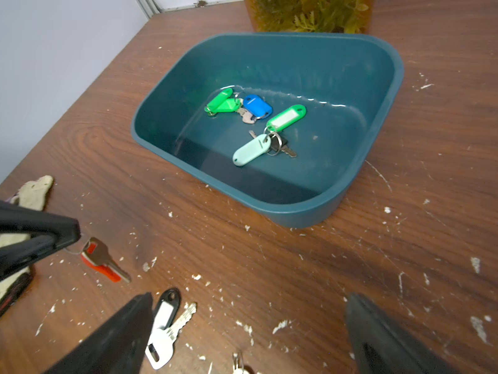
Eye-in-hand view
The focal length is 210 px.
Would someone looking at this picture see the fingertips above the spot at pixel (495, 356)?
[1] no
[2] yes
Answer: [2]
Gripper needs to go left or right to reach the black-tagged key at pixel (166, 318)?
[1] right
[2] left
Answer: [2]
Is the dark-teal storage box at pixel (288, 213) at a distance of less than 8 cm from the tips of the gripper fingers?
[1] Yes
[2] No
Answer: [1]
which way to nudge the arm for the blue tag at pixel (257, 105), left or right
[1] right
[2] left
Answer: [1]
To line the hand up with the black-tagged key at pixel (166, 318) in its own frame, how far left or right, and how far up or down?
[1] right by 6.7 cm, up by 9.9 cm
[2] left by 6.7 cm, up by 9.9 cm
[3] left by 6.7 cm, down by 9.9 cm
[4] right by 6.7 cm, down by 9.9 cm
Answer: [3]
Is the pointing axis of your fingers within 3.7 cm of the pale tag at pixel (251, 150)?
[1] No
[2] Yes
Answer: [2]
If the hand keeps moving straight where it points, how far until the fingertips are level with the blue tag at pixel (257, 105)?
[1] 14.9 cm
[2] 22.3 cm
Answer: [2]
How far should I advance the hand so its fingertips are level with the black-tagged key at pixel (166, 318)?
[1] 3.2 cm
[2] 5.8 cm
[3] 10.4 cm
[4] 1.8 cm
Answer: [2]
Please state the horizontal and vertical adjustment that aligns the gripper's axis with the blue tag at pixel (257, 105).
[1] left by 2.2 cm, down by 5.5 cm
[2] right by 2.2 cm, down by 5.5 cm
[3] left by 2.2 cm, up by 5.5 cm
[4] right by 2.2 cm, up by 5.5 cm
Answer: [4]
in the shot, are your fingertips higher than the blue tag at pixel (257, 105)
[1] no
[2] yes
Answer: [1]
